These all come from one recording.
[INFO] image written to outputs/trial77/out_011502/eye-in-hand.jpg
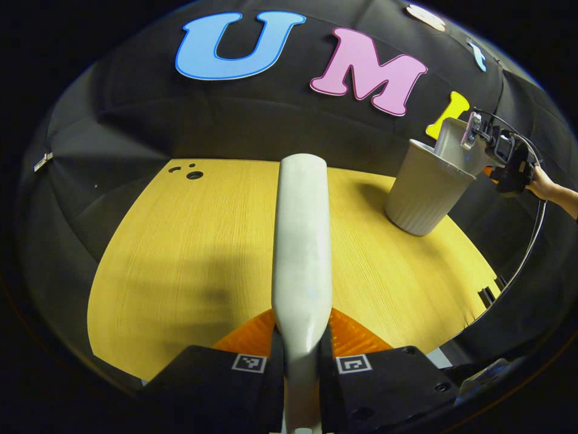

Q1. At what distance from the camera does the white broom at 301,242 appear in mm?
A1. 120 millimeters

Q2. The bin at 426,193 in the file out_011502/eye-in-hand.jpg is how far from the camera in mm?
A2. 411 millimeters

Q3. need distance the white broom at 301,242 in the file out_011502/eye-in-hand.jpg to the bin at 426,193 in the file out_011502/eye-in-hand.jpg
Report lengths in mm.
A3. 466 millimeters

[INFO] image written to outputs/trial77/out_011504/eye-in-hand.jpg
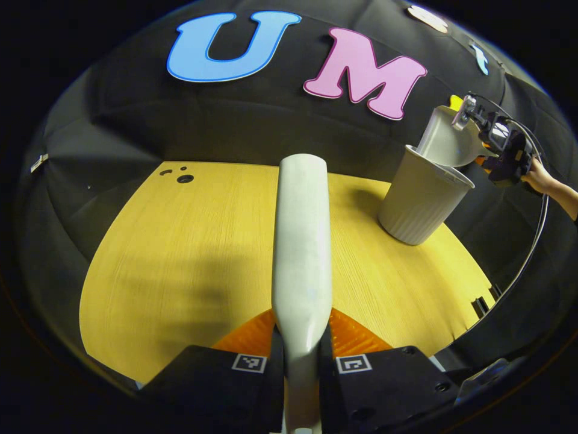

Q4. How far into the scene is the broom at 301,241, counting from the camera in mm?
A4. 121 millimeters

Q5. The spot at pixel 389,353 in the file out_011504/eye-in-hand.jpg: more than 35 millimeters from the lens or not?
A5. yes

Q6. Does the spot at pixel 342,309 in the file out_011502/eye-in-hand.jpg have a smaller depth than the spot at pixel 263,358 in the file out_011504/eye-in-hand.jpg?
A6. no

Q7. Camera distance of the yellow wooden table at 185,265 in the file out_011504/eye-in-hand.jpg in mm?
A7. 321 millimeters

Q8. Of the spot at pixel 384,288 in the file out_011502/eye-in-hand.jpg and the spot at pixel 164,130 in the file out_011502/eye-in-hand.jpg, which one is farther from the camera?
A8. the spot at pixel 164,130 in the file out_011502/eye-in-hand.jpg

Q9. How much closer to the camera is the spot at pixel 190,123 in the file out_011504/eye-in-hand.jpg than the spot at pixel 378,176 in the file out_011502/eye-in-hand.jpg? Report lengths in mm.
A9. 309 millimeters

